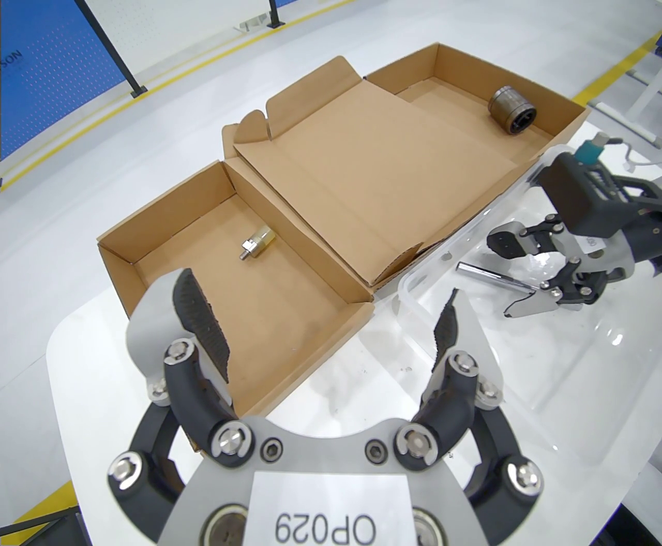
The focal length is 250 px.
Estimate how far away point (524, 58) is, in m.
1.654
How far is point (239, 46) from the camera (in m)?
2.170
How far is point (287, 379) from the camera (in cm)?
22.4
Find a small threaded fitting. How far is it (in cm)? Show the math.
Position in the image: (255, 244)
Opposite edges: (240, 259), (270, 229)
Size in the image = √((270 − 240)² + (259 − 229)²) = 42 px
True size ≈ 6.1 cm
Depth = focal length × true size ÷ size in the image = 250 × 6.1 ÷ 42 = 36.3 cm
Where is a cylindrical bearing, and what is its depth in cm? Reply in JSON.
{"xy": [512, 110], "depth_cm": 39.8}
